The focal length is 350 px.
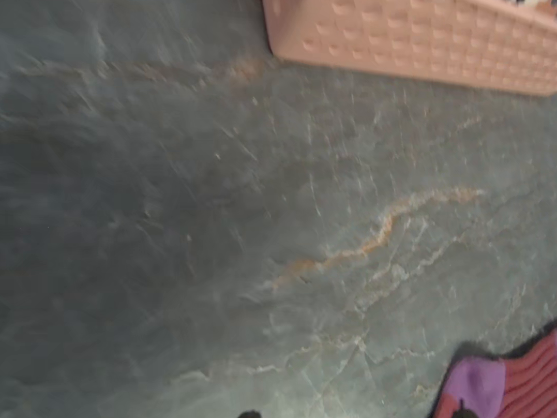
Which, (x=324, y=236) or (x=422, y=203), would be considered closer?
(x=324, y=236)

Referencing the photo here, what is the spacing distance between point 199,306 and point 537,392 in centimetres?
25.4

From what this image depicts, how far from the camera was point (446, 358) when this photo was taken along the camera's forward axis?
0.208 m

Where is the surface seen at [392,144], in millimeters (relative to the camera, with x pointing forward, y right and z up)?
(219, 75, 40)

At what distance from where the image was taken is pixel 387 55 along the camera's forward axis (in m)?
0.196

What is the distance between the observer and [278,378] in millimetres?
172

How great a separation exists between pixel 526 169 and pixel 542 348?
0.139m

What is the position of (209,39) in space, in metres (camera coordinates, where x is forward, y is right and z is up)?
(0.188, -0.031, 0.078)

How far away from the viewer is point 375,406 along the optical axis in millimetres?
186

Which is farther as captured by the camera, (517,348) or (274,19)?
(517,348)

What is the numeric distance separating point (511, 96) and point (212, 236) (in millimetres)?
271

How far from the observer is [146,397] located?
15.4 cm

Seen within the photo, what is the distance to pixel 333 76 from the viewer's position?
0.692 feet

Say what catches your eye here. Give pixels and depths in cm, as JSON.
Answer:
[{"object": "pink basket", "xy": [414, 36], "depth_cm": 17.5}, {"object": "grey bench", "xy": [118, 198], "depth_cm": 16.4}, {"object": "maroon sock", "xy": [537, 380], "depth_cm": 22.6}]

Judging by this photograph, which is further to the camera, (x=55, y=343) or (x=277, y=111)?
(x=277, y=111)

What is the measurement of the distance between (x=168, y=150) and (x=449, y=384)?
20.4cm

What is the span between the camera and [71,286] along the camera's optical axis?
15.4 cm

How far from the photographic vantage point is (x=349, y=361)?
185 millimetres
